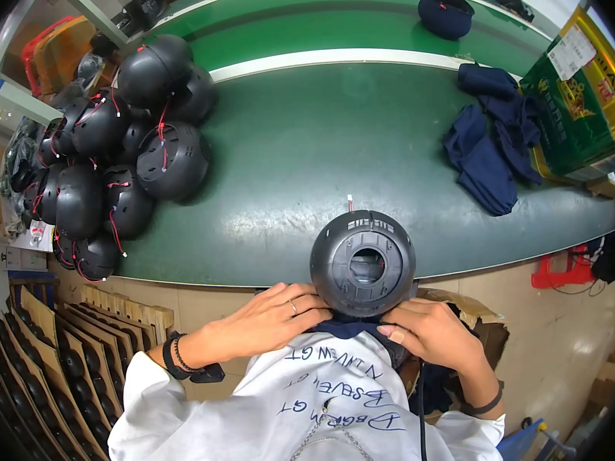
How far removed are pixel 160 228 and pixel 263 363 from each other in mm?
313

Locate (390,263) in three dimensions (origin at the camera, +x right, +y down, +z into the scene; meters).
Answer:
(0.092, 0.037, 0.250)

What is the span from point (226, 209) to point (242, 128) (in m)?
0.14

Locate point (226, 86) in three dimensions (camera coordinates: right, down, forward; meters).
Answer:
(-0.153, -0.276, 0.372)

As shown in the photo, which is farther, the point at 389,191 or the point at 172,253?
the point at 172,253

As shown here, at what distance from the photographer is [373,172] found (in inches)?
13.59

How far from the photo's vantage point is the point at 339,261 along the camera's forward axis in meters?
0.26

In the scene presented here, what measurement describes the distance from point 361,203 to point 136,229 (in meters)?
0.40

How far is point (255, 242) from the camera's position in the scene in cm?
35.7

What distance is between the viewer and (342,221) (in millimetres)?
272

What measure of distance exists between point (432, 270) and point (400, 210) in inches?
4.26

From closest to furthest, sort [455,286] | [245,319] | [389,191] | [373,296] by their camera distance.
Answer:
[373,296] → [245,319] → [389,191] → [455,286]

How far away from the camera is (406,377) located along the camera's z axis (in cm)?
55.2

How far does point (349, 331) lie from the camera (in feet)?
1.00

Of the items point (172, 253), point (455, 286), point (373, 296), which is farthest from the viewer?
point (455, 286)

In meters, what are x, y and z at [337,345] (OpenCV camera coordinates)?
(0.056, 0.212, 0.396)

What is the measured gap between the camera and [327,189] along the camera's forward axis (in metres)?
0.35

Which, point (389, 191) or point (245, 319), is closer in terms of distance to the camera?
point (245, 319)

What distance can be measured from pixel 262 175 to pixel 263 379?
1.136 feet

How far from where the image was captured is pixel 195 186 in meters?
0.36

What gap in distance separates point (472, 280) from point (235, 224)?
1.17 m

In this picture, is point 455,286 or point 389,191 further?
point 455,286

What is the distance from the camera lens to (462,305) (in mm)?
623
